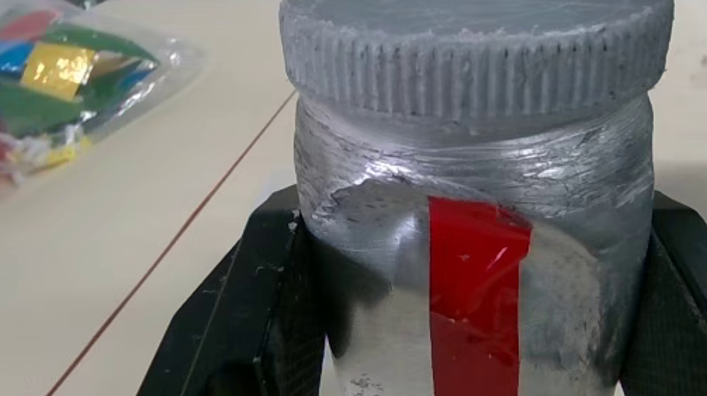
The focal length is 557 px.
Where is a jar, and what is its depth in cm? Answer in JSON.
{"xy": [472, 276], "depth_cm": 6.4}
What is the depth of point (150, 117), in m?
0.421
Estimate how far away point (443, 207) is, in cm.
6.1
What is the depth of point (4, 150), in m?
0.350
